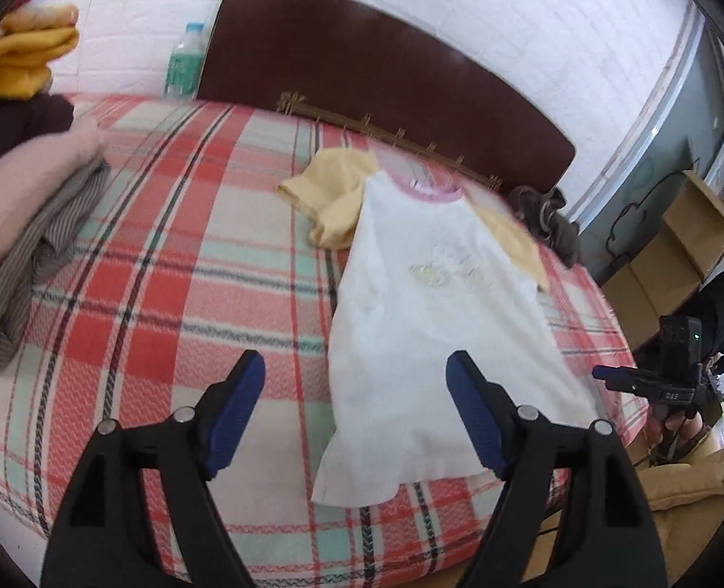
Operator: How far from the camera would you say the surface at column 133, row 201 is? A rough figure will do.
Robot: 20 centimetres.
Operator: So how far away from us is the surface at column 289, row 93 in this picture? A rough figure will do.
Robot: 42 centimetres.
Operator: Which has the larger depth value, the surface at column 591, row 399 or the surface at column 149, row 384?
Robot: The surface at column 591, row 399.
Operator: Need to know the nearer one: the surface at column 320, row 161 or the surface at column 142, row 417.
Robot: The surface at column 142, row 417.
